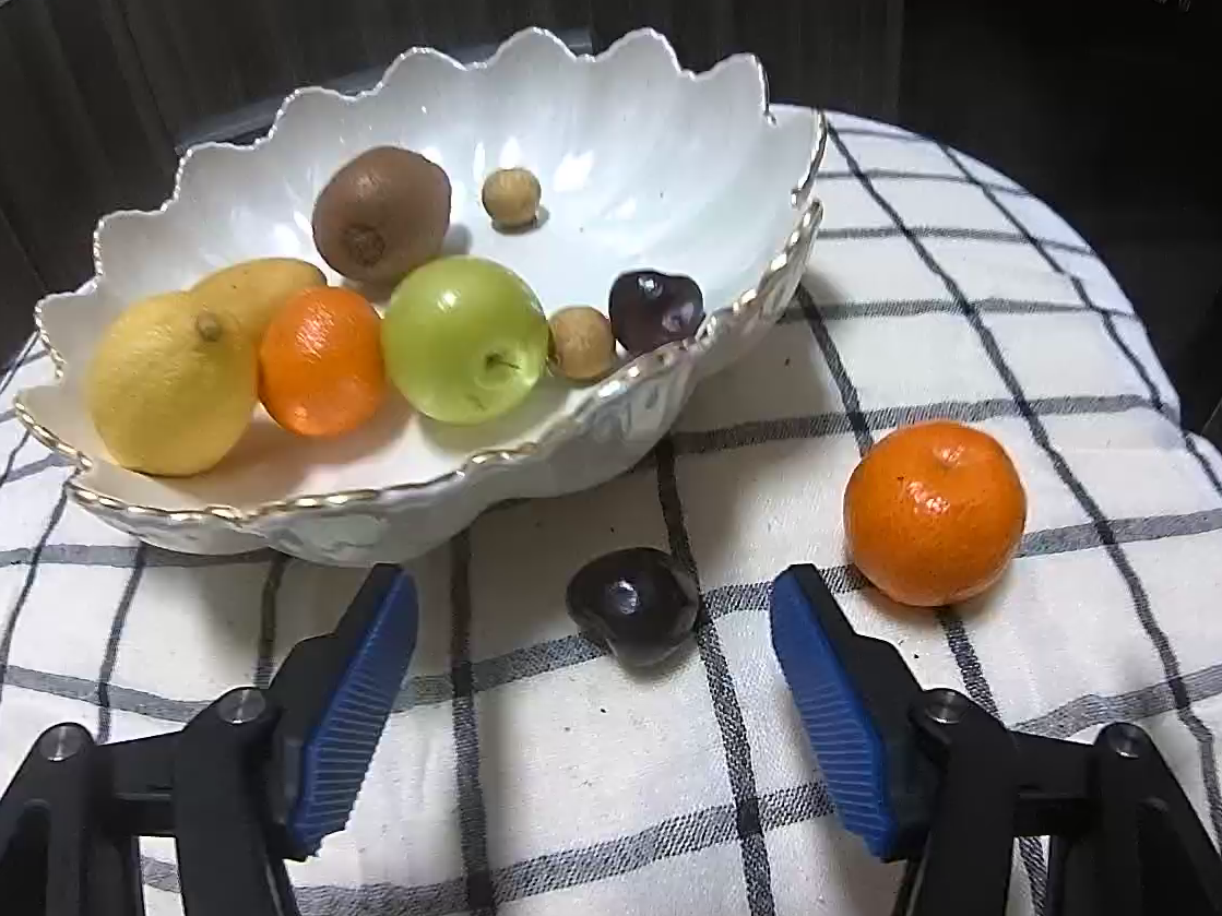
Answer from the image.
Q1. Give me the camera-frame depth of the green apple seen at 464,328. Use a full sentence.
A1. The z-distance from the camera to the green apple seen at 464,328 is 7.0 inches.

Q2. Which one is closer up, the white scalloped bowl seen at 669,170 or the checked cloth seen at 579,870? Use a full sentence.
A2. Comparing the white scalloped bowl seen at 669,170 and the checked cloth seen at 579,870, the smaller distance from the camera belongs to the checked cloth.

